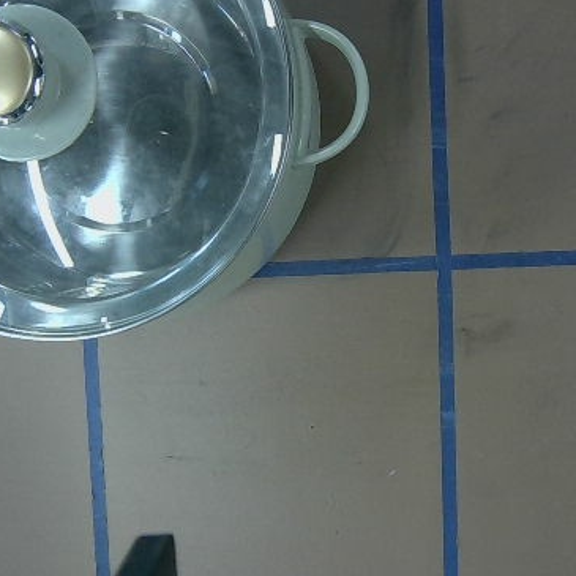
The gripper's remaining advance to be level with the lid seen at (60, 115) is 0.172m.
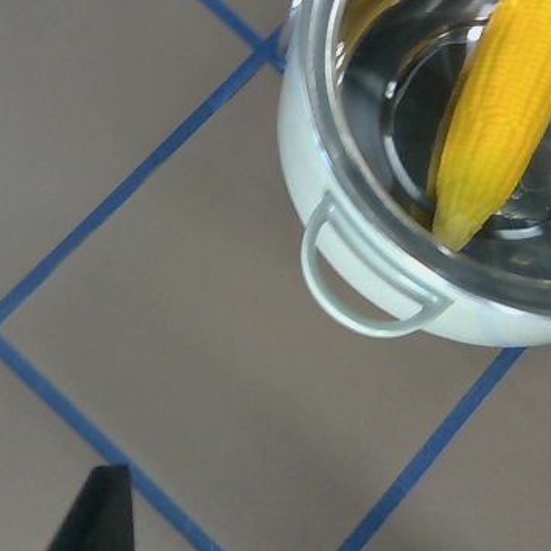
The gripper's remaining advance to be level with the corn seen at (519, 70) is 0.223m.
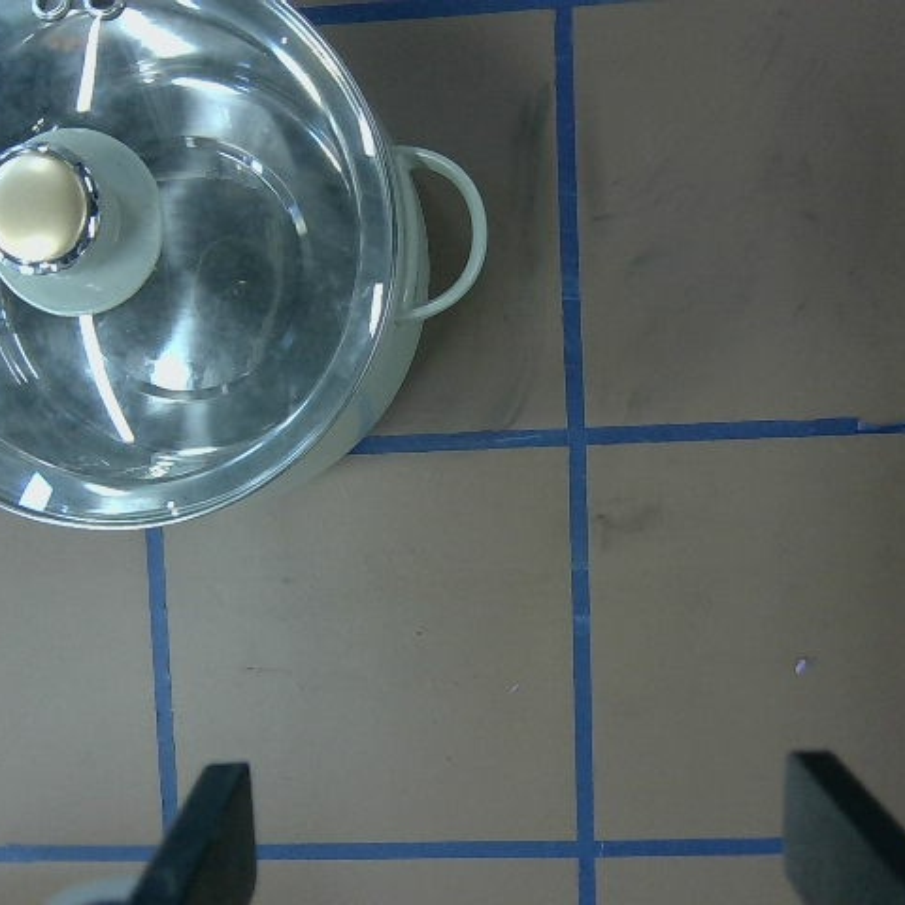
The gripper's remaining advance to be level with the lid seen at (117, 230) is 0.170m.
